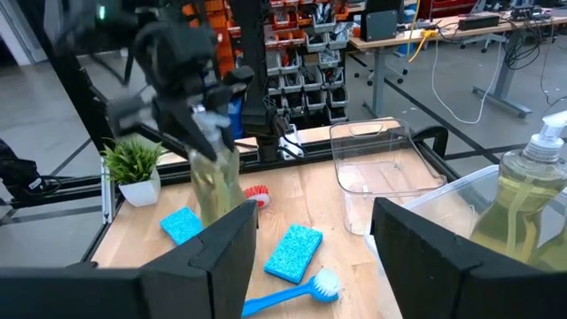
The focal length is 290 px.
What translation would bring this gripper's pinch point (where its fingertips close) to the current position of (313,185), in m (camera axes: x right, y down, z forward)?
(0.054, 0.038, 0.535)

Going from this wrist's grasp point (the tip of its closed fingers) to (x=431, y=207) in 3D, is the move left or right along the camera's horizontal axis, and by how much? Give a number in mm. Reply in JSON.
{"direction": "right", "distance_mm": 173}

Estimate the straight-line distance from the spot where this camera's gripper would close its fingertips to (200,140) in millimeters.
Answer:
245

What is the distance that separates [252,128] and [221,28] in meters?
2.090

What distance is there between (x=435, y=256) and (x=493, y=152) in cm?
256.9

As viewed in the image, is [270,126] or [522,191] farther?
[270,126]

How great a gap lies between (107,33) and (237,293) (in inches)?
12.89

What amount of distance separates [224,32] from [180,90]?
2341 millimetres

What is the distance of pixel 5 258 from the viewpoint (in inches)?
66.61

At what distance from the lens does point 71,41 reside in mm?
281

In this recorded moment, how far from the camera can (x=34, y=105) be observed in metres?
4.089

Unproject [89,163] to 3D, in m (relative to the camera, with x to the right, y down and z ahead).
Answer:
(-1.823, 0.026, 2.640)

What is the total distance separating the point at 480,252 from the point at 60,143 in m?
3.743

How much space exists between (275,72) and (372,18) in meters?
0.834

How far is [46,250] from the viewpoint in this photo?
1.709 meters

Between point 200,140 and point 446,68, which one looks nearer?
point 200,140

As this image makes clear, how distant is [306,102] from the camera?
238.2 centimetres

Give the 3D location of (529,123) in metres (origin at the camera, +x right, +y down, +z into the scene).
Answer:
(2.102, -0.319, 2.416)

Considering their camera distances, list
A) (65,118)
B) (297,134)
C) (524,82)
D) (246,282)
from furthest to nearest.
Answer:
(65,118), (524,82), (297,134), (246,282)

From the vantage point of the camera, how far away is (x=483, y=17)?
215.5 cm

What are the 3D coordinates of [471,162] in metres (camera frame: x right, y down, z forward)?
(1.371, 0.014, 2.069)

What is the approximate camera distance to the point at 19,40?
16.396ft

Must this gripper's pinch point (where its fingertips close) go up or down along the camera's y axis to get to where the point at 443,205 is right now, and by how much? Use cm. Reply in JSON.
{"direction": "down", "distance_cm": 3.8}

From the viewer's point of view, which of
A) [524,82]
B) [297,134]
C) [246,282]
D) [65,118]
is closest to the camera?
[246,282]

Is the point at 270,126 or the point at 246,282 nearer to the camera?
the point at 246,282

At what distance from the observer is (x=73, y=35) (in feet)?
0.912

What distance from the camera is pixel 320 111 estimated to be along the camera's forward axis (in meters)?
2.456
